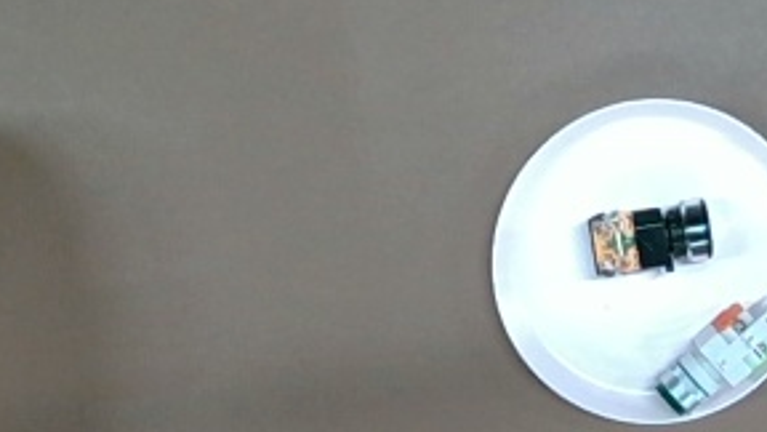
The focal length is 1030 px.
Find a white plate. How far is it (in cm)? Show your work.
Pixel: (595, 340)
Edge pixels: (655, 100), (655, 422)
Apparent span = 422 − 100 = 322 px
Actual span ≈ 18.5 cm
Distance from the camera = focal length × actual span / apparent span = 1030 × 18.5 / 322 = 59.2 cm
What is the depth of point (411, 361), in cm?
62.3
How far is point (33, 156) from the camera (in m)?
0.612
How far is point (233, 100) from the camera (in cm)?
60.0
